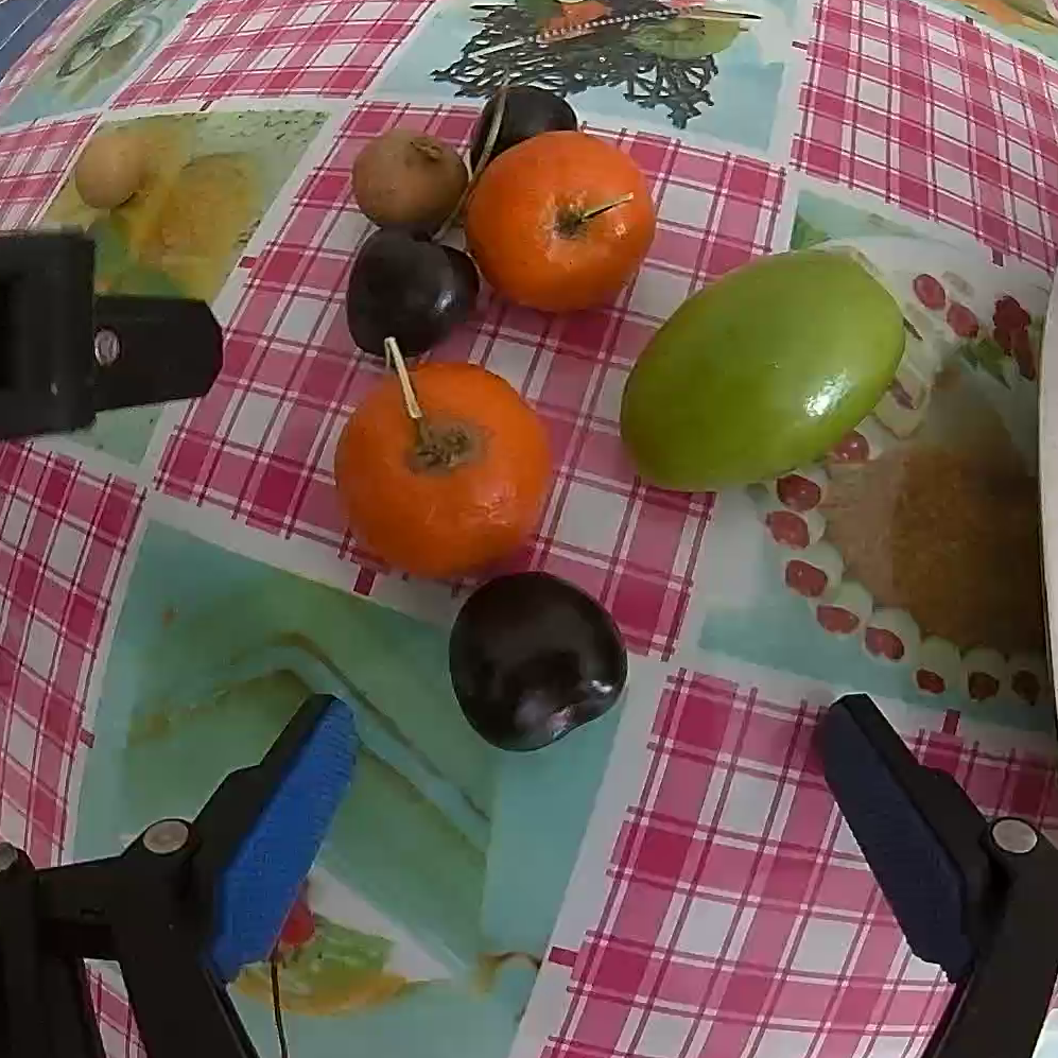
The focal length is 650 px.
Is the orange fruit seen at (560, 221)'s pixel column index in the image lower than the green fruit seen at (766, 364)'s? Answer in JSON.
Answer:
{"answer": "yes"}
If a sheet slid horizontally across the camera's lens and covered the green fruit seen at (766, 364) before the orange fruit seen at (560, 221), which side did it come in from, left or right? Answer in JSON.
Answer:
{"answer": "right"}
